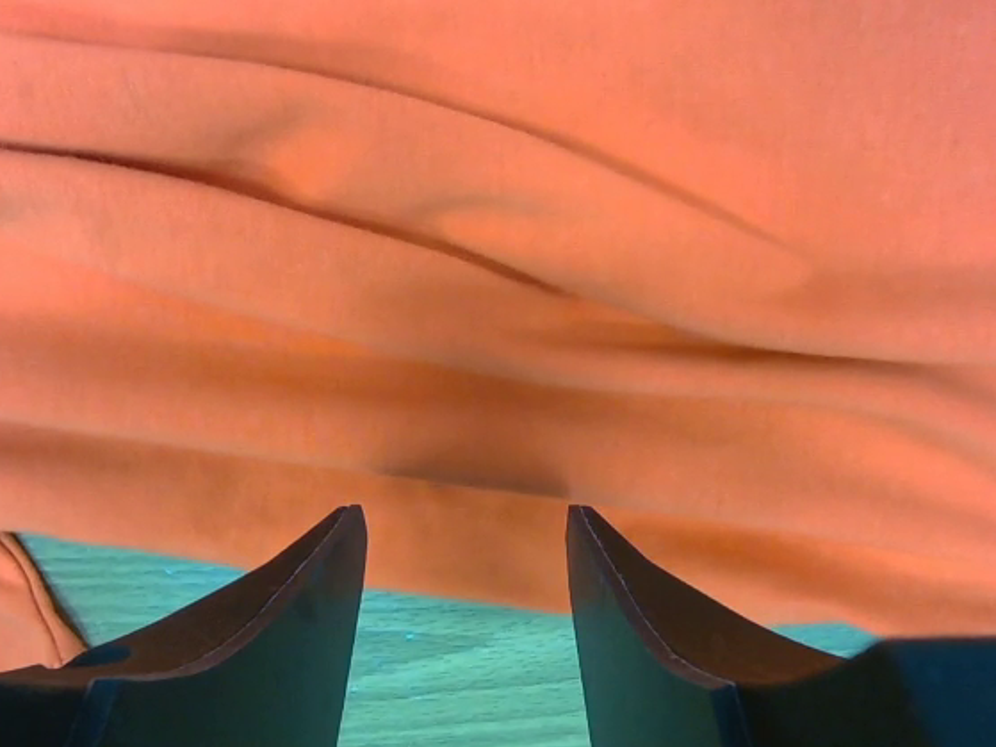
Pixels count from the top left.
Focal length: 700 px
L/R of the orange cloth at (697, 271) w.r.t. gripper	Right
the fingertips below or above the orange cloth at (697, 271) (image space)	Below
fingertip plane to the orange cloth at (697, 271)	4.7cm
